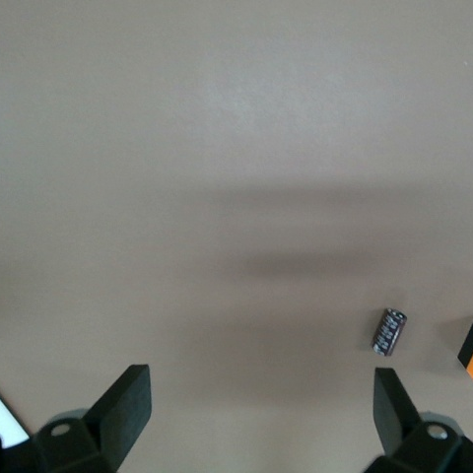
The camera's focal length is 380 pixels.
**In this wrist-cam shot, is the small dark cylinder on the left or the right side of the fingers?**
Right

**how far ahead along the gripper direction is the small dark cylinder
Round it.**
Around 0.35 m

